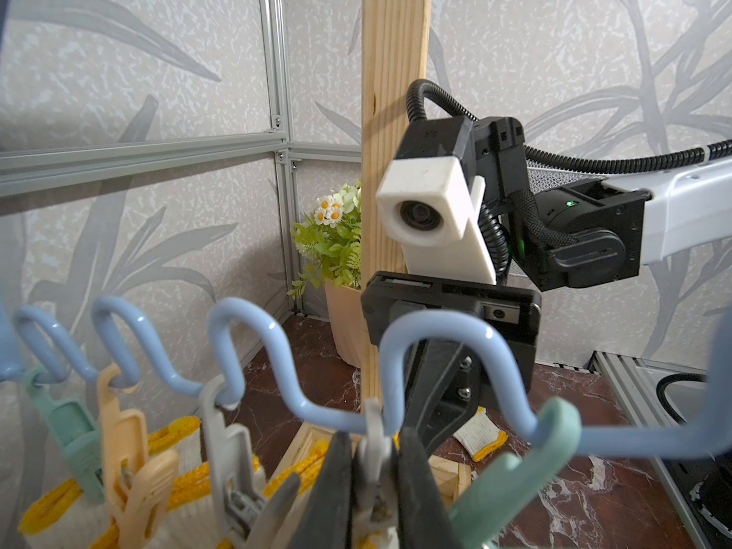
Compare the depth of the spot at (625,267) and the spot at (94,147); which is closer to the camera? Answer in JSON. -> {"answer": "spot at (625,267)"}
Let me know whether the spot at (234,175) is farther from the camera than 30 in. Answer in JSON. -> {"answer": false}
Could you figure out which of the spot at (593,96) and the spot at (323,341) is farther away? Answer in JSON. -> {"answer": "spot at (323,341)"}
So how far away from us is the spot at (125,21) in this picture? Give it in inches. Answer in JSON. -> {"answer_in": 14.5}
